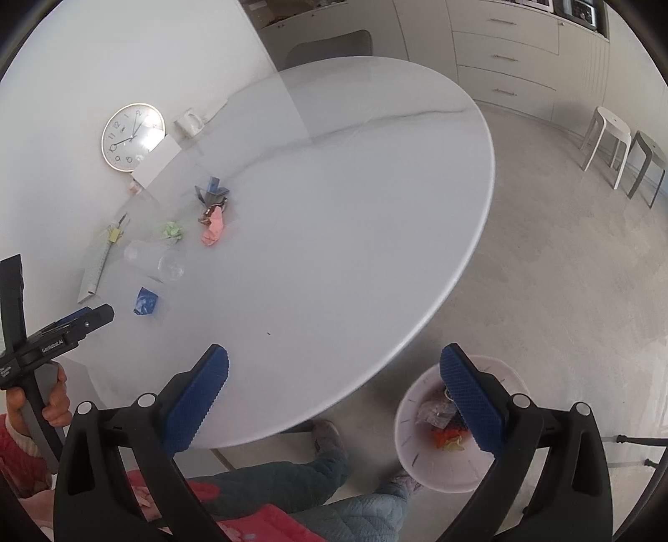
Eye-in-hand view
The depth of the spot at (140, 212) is 23 inches.
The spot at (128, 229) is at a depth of 22 inches.
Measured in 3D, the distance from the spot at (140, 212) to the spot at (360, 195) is 26 inches.
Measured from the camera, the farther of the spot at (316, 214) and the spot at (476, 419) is the spot at (316, 214).
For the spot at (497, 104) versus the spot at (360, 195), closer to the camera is the spot at (360, 195).
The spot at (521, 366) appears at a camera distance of 28 inches.
